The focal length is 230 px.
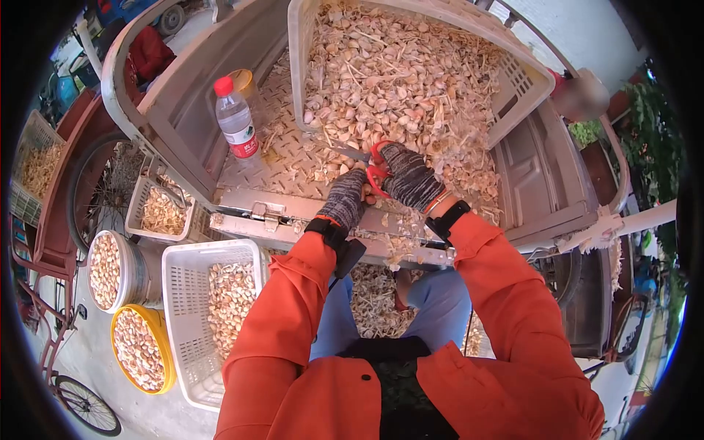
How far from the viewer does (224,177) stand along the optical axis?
1.473 feet

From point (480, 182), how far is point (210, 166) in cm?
67.7

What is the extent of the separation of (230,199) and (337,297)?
31.8cm

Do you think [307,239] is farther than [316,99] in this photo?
No

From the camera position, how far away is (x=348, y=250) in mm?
361

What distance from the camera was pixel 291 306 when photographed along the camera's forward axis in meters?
0.253

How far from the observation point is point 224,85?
0.863ft

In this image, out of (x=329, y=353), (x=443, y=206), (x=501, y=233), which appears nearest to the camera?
(x=501, y=233)

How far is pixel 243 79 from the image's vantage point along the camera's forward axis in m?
0.340

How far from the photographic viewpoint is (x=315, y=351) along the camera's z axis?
0.407m

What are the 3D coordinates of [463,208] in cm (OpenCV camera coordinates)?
(17.0, -2.5, 31.6)

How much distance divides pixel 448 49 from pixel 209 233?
105.4cm

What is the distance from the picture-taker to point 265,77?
54.7cm

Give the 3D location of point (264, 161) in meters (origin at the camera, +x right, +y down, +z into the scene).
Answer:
(-0.202, -0.145, 0.477)

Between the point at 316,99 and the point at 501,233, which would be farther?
the point at 316,99

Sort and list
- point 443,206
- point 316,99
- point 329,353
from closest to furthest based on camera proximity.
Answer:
point 443,206 → point 329,353 → point 316,99

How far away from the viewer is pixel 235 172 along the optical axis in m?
0.460

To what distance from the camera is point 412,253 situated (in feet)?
1.590

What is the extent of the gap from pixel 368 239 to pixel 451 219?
199mm

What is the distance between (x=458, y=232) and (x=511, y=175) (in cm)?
39.7

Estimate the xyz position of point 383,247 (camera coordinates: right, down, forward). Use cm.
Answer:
(6.8, 4.9, 49.1)

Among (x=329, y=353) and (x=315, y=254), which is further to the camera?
(x=329, y=353)

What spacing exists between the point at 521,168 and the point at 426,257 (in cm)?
37.9
